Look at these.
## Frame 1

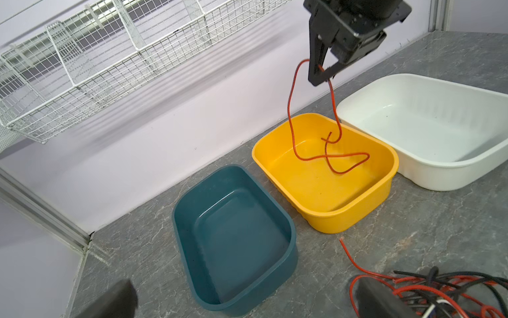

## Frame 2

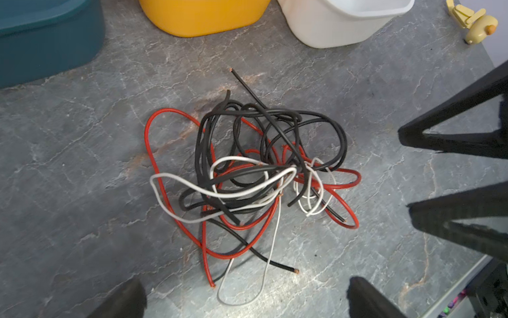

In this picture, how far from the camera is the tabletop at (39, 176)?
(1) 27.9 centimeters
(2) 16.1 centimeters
2
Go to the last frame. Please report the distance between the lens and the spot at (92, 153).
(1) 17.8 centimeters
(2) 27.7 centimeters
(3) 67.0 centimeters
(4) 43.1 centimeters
1
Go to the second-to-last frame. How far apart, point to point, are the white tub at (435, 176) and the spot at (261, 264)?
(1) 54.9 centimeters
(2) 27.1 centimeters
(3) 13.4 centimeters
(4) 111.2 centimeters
2
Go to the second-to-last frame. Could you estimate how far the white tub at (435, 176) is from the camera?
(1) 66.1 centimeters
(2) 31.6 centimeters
2
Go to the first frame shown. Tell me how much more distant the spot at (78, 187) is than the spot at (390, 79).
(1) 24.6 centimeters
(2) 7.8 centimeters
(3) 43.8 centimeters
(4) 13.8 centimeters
2
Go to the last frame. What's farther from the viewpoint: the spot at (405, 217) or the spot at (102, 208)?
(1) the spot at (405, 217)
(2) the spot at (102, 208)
1
